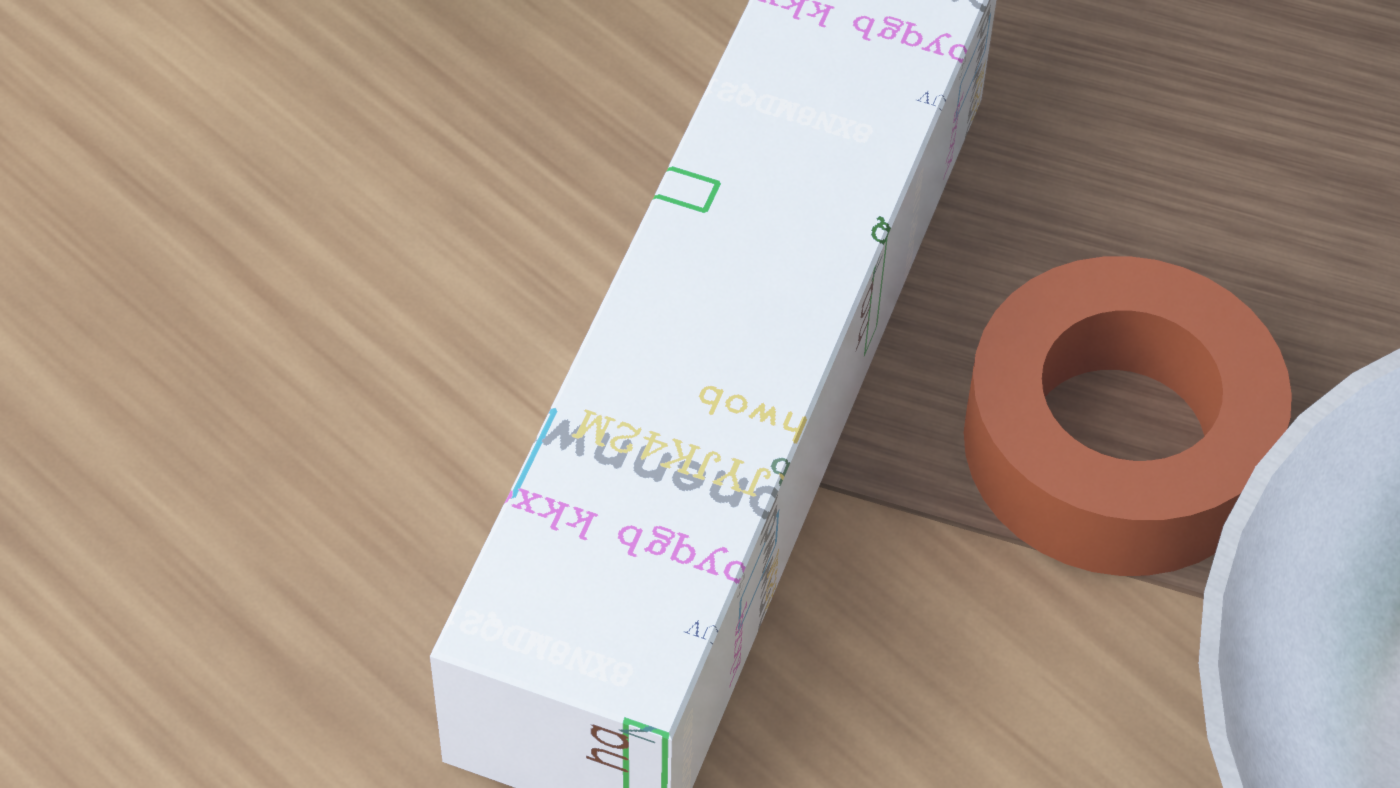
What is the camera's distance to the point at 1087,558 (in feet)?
1.724

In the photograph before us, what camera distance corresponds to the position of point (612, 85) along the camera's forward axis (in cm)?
59.0

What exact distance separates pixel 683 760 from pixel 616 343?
72 millimetres

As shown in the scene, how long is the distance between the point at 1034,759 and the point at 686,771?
0.062 metres

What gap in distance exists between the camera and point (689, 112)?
1.925ft

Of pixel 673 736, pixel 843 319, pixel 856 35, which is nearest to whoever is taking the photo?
pixel 673 736

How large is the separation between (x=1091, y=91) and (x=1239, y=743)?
16.4 centimetres

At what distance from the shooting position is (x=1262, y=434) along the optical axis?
0.523m

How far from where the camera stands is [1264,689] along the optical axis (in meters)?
0.489

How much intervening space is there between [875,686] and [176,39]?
19.7 centimetres

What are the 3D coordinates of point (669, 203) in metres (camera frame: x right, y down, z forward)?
(-0.005, -0.033, 0.524)

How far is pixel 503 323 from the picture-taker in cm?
55.8

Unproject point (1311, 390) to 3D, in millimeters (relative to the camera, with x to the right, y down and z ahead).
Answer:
(113, -1, 551)

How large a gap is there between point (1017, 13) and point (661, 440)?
15.1 centimetres

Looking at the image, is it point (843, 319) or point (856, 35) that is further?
point (856, 35)

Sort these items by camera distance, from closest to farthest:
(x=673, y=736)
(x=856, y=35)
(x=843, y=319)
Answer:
1. (x=673, y=736)
2. (x=843, y=319)
3. (x=856, y=35)

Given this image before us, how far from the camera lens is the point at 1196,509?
51.4cm

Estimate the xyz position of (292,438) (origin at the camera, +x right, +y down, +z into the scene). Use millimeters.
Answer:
(-74, 8, 543)

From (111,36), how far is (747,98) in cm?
13.9

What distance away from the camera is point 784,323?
1.673 feet

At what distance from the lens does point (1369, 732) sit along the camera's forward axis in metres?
0.506

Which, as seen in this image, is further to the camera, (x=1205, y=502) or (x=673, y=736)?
(x=1205, y=502)
